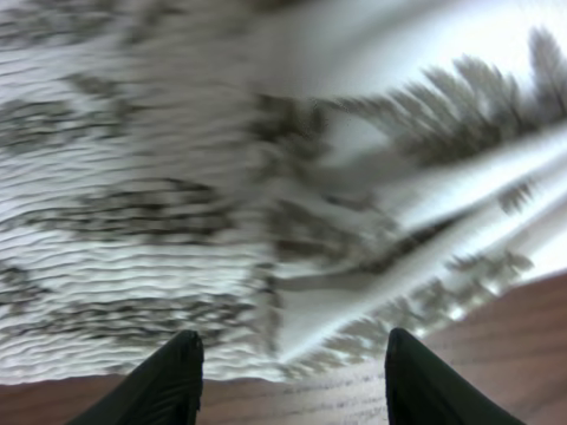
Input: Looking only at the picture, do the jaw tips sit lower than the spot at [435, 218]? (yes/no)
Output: Yes.
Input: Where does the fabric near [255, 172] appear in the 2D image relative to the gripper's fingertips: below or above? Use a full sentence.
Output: In the 2D image, the fabric near [255, 172] is above the gripper's fingertips.
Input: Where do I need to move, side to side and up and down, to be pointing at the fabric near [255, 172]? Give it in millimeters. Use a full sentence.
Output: The horizontal and vertical correction to target the fabric is 10 mm left and 25 mm up.
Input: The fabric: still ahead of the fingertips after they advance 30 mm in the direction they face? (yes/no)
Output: Yes
